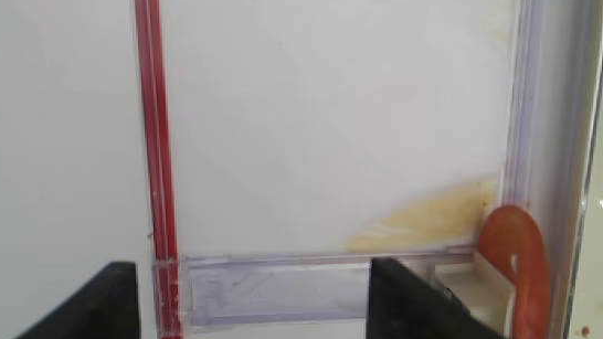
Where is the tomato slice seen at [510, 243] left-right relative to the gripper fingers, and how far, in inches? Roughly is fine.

4 to the right

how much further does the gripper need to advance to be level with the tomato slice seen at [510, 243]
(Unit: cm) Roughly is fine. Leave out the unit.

10

